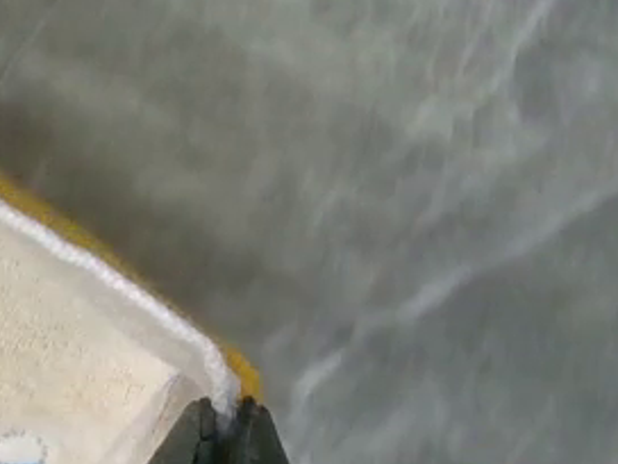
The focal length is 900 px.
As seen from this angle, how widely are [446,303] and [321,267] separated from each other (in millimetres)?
40

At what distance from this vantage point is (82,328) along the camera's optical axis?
0.701 feet

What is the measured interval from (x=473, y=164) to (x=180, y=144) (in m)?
0.083

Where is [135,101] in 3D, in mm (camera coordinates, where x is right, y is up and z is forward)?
(-46, 34, 235)

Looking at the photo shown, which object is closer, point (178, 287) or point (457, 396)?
point (178, 287)

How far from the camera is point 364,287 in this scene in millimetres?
259

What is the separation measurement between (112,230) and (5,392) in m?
0.051

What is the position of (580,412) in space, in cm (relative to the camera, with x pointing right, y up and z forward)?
(8.6, -5.7, 28.3)

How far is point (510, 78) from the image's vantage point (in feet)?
0.841

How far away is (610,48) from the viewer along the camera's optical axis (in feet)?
0.857

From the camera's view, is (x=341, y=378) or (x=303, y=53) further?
(x=341, y=378)

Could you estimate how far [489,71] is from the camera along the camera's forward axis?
25.4cm

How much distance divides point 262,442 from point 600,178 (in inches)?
7.02

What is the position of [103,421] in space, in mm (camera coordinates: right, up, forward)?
(-51, -47, 218)

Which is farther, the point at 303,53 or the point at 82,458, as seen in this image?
the point at 303,53

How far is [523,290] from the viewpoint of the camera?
0.270 m

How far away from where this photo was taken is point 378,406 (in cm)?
26.7

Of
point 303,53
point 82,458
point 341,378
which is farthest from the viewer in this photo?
point 341,378

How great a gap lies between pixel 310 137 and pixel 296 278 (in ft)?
0.129

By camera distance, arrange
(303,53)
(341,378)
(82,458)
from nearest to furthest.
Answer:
(82,458) < (303,53) < (341,378)

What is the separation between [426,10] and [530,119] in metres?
0.044

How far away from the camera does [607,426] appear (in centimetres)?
28.6

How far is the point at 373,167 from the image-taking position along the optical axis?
252 millimetres
